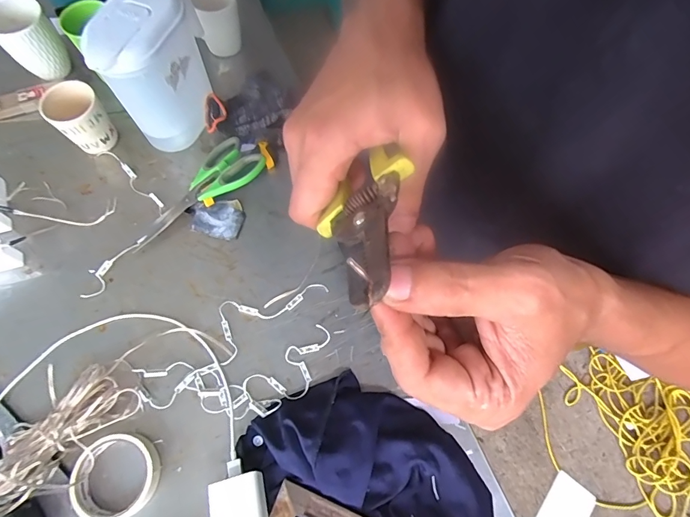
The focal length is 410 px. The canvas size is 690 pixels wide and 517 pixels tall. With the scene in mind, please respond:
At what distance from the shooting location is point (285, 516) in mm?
439

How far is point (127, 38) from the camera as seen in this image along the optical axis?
1.520 feet

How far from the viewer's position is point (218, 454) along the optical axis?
0.484m

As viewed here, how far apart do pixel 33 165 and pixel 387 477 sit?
2.213ft

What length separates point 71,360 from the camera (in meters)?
0.514

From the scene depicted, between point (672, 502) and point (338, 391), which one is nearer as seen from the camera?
point (338, 391)

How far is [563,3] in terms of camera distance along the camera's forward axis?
0.589 feet

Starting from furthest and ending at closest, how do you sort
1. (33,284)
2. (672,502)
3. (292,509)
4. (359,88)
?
(672,502)
(33,284)
(292,509)
(359,88)

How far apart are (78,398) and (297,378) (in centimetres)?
25.6

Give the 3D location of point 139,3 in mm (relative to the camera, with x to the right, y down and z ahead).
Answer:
(-245, -304, 484)

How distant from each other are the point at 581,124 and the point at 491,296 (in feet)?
0.333

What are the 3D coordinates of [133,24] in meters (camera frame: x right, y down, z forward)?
(-0.247, -0.273, 0.474)

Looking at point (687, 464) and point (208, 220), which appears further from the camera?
point (687, 464)

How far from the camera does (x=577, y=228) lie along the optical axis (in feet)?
0.709

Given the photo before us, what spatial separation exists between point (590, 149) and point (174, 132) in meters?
0.561

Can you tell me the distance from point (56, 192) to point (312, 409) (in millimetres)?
493

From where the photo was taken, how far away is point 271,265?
56.8 centimetres

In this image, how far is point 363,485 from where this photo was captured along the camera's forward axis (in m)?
0.448

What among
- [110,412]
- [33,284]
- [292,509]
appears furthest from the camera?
[33,284]

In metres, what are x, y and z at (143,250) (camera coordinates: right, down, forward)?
(-0.284, -0.011, 0.573)

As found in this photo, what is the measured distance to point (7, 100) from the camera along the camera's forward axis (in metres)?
0.644

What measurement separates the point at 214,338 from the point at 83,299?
187 mm

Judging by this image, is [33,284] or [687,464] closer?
[33,284]
